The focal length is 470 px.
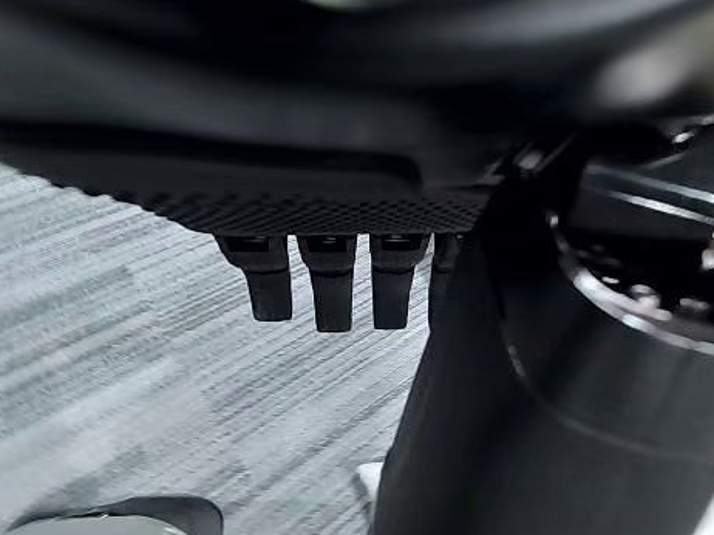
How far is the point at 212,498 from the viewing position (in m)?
0.544

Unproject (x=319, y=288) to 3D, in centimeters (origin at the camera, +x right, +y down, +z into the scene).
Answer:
(-1.4, 0.8, 17.3)

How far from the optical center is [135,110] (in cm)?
5.8

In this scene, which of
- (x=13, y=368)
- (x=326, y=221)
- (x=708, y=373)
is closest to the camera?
(x=708, y=373)

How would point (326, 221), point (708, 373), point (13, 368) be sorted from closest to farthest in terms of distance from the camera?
point (708, 373) < point (326, 221) < point (13, 368)

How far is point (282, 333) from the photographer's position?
2.009 feet

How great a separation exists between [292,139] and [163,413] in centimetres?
57.3

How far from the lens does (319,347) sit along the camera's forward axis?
61.9 centimetres

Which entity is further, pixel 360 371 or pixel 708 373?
pixel 360 371

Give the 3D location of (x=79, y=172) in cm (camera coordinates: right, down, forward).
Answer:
(-3.8, -1.3, 6.6)

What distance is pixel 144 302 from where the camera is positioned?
584 mm

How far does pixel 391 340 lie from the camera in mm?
642

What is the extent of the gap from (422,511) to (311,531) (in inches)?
22.34

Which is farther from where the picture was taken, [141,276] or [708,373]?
[141,276]

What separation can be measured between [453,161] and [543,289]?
0.021 meters

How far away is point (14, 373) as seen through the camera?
21.09 inches

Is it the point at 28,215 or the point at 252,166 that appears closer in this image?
the point at 252,166

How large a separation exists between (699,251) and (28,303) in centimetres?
65.3

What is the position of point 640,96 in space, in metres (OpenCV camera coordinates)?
(0.032, -0.019, 0.051)

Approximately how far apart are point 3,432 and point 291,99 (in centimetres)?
62.3

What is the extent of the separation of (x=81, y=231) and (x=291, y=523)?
1.423ft

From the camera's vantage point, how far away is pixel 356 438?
599 millimetres

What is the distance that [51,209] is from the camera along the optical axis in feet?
1.925
